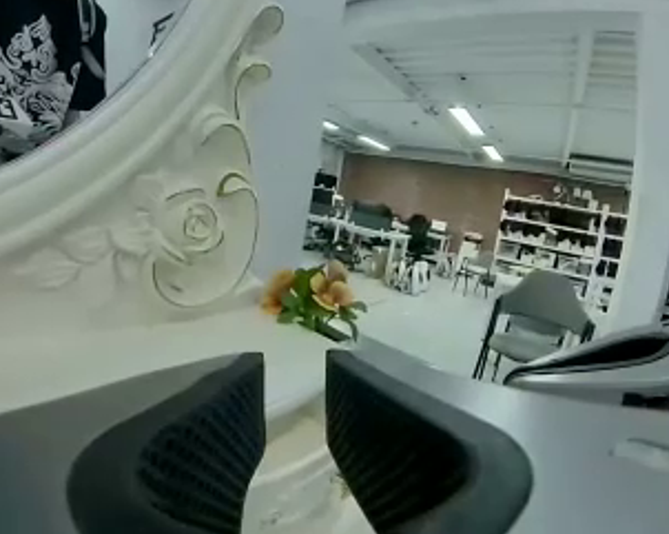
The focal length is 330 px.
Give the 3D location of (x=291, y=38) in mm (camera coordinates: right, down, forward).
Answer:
(-48, -269, 334)

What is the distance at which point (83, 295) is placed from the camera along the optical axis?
0.722 ft

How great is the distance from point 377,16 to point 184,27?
274.9 cm

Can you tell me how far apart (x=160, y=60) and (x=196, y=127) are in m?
0.061

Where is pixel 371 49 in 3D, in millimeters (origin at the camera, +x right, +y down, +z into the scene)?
(422, -2195, 2950)

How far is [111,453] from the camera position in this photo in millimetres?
60

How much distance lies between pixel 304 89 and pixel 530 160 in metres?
5.669

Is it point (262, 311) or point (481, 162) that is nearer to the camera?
point (262, 311)

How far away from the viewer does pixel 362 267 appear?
5323mm

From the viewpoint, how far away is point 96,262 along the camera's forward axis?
0.221m

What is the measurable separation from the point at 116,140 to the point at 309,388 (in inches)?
9.01

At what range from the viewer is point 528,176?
4.805 metres

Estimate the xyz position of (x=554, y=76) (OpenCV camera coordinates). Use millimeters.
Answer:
(2322, -1811, 2754)

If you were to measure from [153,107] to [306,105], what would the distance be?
9.64 inches

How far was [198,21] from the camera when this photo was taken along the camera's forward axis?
206 mm

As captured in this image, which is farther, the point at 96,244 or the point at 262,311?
the point at 262,311

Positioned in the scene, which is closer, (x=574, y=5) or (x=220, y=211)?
(x=220, y=211)

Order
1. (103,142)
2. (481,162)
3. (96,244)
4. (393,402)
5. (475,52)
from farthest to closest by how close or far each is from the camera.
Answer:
(481,162) > (475,52) > (96,244) > (103,142) > (393,402)

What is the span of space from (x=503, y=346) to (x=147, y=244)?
174.4 cm

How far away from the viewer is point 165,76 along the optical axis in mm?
200

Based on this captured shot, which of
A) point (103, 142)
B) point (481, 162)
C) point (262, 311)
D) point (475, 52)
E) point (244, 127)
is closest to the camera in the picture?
point (103, 142)

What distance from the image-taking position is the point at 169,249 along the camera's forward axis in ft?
0.824

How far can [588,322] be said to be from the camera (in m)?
1.584
